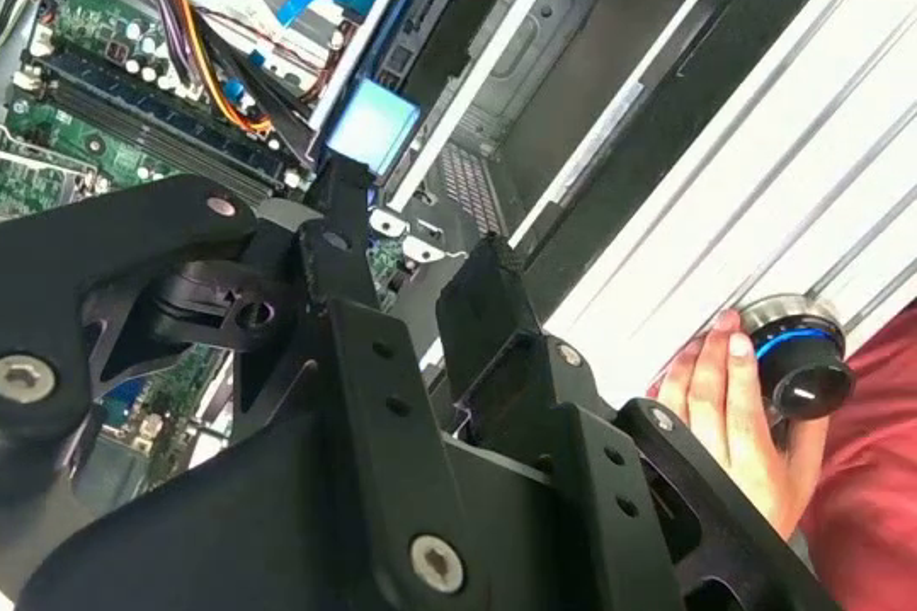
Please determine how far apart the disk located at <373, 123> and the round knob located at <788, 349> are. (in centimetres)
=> 32.9 cm
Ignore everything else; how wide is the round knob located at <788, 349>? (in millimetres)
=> 57 mm
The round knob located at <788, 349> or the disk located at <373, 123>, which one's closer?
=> The disk
